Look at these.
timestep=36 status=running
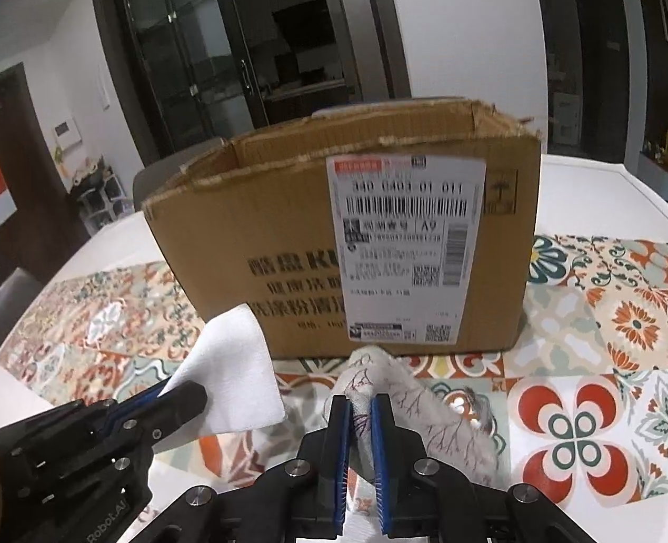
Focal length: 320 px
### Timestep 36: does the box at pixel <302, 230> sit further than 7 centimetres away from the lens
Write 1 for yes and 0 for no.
1

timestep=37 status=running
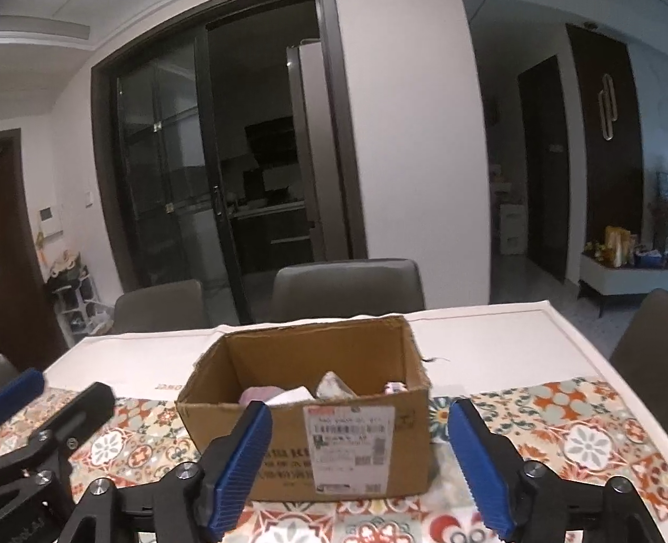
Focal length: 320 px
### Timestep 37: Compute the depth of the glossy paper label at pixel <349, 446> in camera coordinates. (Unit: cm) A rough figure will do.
25 centimetres from the camera.

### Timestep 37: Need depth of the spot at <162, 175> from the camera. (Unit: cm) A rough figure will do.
Close to 165 centimetres.

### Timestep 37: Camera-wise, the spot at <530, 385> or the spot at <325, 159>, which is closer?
The spot at <530, 385>, by the look of it.

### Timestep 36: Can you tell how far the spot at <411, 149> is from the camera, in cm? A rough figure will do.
Roughly 13 centimetres.

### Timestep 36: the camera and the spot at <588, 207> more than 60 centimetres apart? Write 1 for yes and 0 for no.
0

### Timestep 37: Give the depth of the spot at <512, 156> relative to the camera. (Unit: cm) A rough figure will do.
That's 306 centimetres.

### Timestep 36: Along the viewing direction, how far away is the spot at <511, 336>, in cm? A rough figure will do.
I'd say 19 centimetres.

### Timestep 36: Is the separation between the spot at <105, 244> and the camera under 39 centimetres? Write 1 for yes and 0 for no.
0

